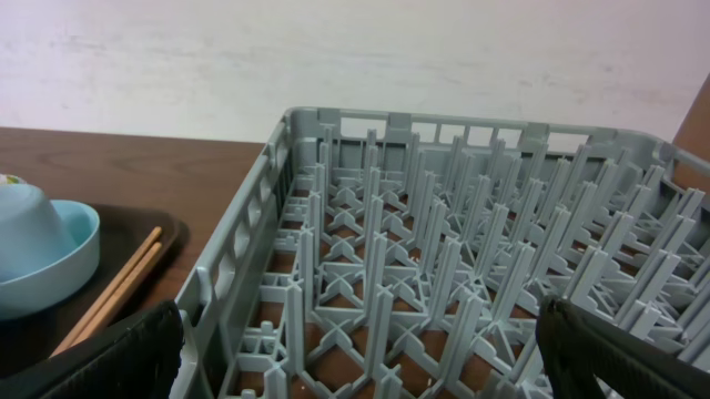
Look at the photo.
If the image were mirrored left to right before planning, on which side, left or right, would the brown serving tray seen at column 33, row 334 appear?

Right

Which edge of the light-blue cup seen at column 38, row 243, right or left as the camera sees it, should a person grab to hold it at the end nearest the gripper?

Right

